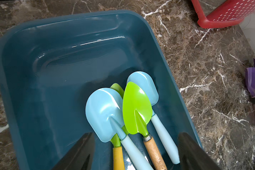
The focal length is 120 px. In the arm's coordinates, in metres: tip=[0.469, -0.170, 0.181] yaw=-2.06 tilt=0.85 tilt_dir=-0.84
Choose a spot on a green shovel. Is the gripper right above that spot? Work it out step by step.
Green shovel: pixel (136, 108)
Going straight down, the gripper lands at: (107, 122)
Gap right in the image ≈ 0.055 m
Gap up in the image ≈ 0.025 m
Image right, in the arm's axes = (cos(yaw), sin(yaw)) = (cos(-2.06), sin(-2.06)) = (-0.470, -0.883)
Image up, in the arm's axes = (-sin(yaw), cos(yaw)) = (0.883, -0.470)
Move = gap right × image right + gap up × image up = 0.055 × (-0.470, -0.883) + 0.025 × (0.883, -0.470) = (-0.004, -0.060) m
New position = tip + move = (0.469, -0.170) + (-0.004, -0.060) = (0.465, -0.230) m
Length of the move = √((-0.004)² + (-0.060)²) = 0.060 m
Lined up (within 0.02 m)? 0.060 ≥ 0.02, so no
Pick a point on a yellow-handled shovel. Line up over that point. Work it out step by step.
Yellow-handled shovel: pixel (119, 159)
Going straight down, the gripper lands at: (107, 122)
Gap right in the image ≈ 0.026 m
Gap up in the image ≈ -0.059 m
Image right, in the arm's axes = (cos(yaw), sin(yaw)) = (cos(-2.06), sin(-2.06)) = (-0.470, -0.883)
Image up, in the arm's axes = (-sin(yaw), cos(yaw)) = (0.883, -0.470)
Move = gap right × image right + gap up × image up = 0.026 × (-0.470, -0.883) + (-0.059) × (0.883, -0.470) = (-0.064, 0.005) m
New position = tip + move = (0.469, -0.170) + (-0.064, 0.005) = (0.405, -0.165) m
Length of the move = √((-0.064)² + 0.005²) = 0.064 m
Lined up already (within 0.02 m)? 0.064 ≥ 0.02, so no
